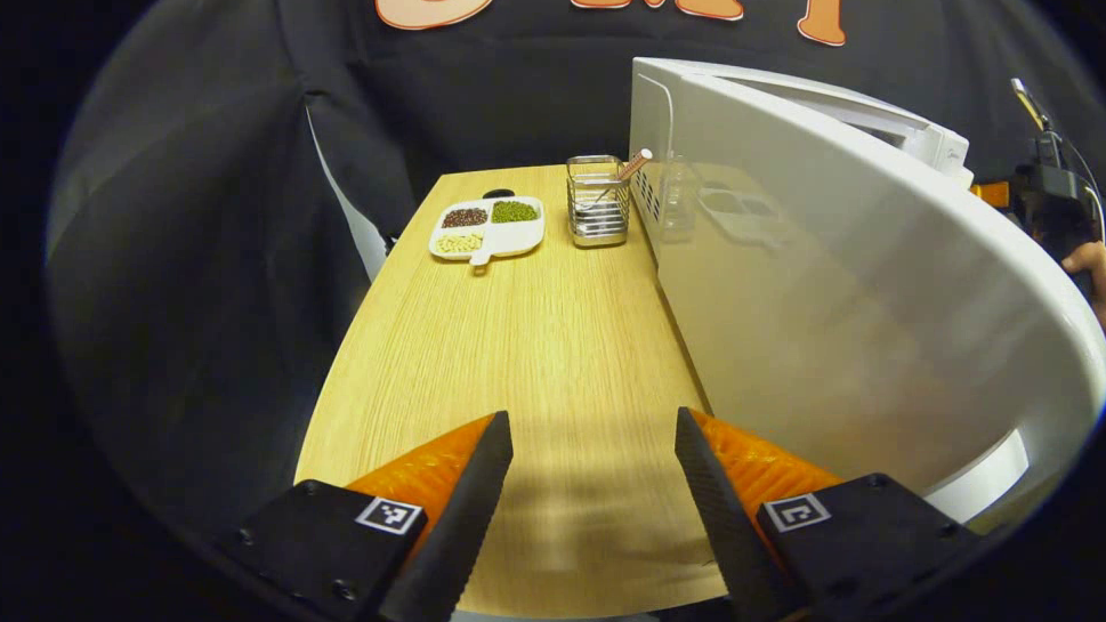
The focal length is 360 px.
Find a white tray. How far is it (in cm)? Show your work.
Position in the image: (513, 237)
Edges: (429, 238), (544, 224)
Apparent span = sqrt((544 - 429)^2 + (238 - 224)^2) = 116 px
Real span: about 16.8 cm
Depth = focal length * real span / apparent span = 360 * 16.8 / 116 = 52.1 cm
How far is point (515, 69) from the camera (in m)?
0.639
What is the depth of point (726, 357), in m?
0.240
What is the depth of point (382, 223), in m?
0.882
